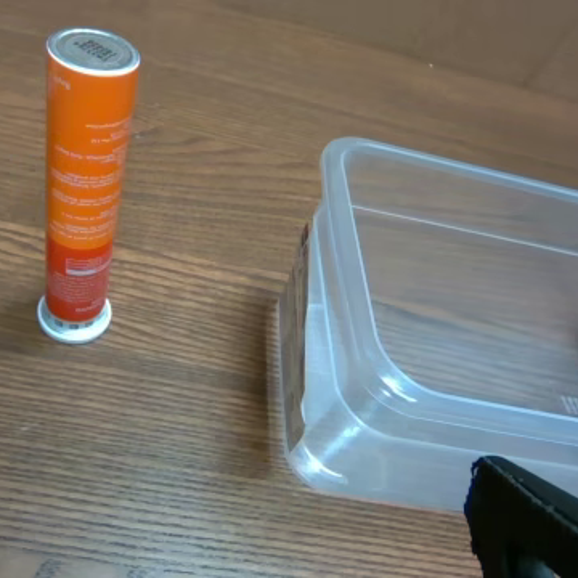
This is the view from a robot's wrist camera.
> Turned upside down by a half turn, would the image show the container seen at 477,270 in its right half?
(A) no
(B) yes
(A)
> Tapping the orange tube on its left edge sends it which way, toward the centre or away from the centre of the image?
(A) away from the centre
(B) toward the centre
(B)
